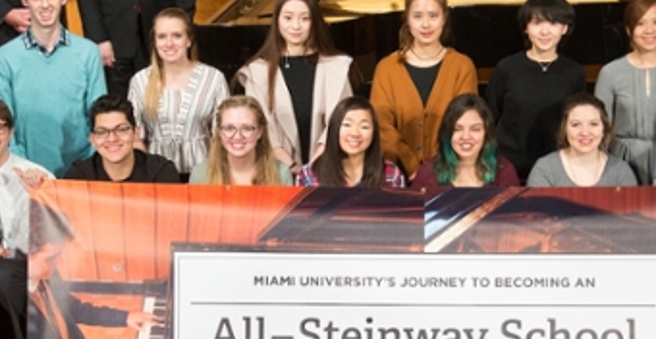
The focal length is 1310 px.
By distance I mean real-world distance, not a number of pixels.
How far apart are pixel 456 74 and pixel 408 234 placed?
1.03 meters

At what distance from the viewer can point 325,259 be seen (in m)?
3.89

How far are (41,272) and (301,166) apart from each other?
3.62ft

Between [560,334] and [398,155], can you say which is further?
[398,155]

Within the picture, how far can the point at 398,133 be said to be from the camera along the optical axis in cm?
475

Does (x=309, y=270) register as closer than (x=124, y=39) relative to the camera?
Yes

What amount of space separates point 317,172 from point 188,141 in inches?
28.2

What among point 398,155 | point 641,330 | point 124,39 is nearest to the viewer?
point 641,330

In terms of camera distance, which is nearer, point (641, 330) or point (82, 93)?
point (641, 330)

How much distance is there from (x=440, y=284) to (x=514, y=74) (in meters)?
1.19

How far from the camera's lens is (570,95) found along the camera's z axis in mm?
4703

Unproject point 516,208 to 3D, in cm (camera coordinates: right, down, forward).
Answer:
(56, 12, 385)

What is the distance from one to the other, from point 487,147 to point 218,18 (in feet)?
6.41

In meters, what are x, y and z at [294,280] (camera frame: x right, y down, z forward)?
(-0.10, 0.33, 3.89)

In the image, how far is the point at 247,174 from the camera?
4268mm

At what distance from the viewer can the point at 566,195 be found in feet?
12.6

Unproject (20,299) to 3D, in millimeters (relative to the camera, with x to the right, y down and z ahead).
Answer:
(-976, 416, 4301)

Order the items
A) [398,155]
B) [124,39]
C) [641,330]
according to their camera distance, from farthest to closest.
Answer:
[124,39] → [398,155] → [641,330]

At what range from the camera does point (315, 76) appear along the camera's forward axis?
481 cm

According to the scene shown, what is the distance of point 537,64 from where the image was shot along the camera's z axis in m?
4.76

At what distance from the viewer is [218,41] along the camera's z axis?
5452mm

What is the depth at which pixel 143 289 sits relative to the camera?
3987 mm

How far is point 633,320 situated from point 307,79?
1.62 metres
